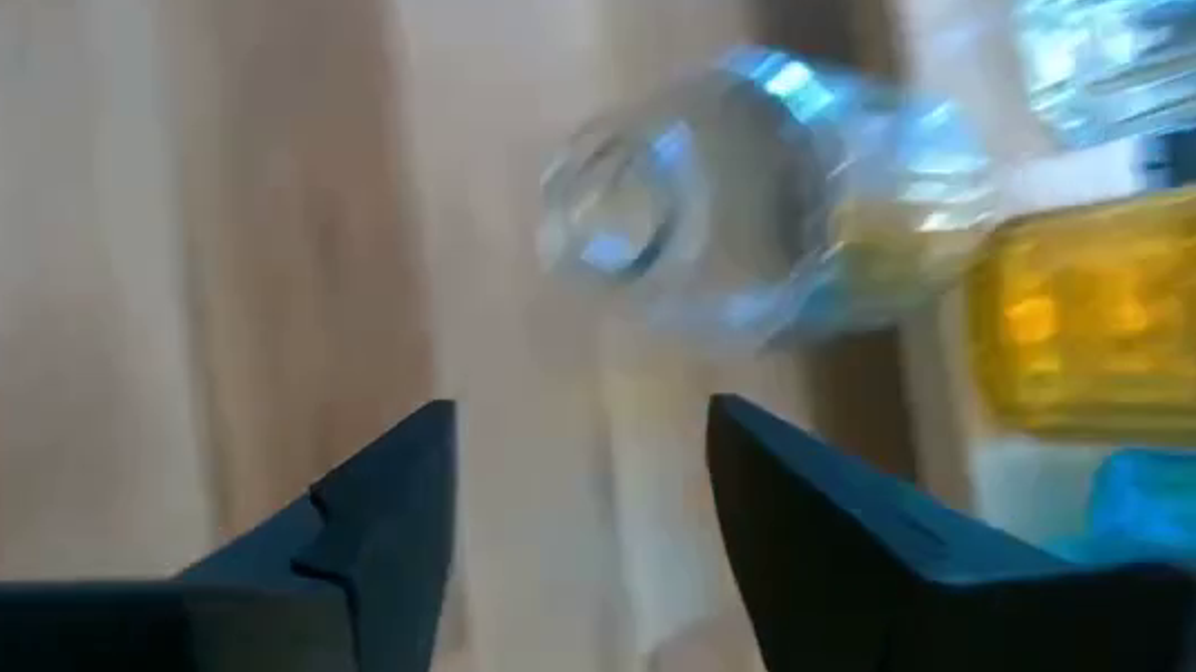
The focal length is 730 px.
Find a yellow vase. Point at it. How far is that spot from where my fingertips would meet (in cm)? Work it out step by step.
Where the fingertips would meet: pixel (587, 429), depth ≈ 10.9 cm
Yellow vase: pixel (1092, 282), depth ≈ 16.3 cm
Ahead = object depth − fingertip depth = 16.3 − 10.9 = 5.4 cm
Right of the fingertips ≈ 12.0 cm
Down from the fingertips ≈ -2.4 cm
Distance = √(ahead² + right² + down²) = √(5.4² + 12.0² + (-2.4)²) = 13.4 cm
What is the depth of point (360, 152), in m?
0.136
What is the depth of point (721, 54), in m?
0.210
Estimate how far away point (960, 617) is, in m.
0.054
